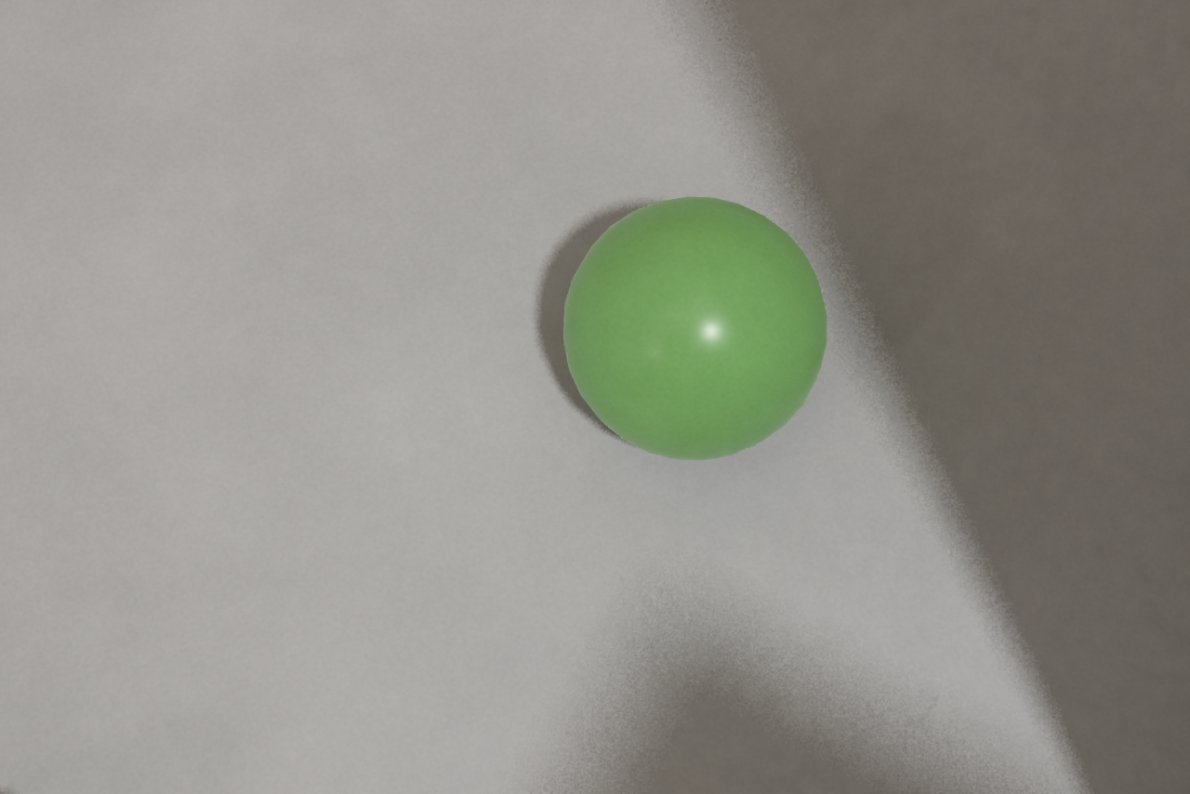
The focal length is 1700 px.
Question: The ball @ (694, 328) is how far from the camera? Measure in inches.
Answer: 9

Question: depth from camera for the spot at pixel (238, 505)
Measure in inches.
Answer: 11

Question: What's the distance from my viewpoint to the spot at pixel (608, 291)? Measure in inches.
Answer: 10

Question: camera to the spot at pixel (621, 650) distance pls
Measure in inches.
Answer: 10

Question: The spot at pixel (1143, 562) — depth? Measure in inches.
Answer: 10

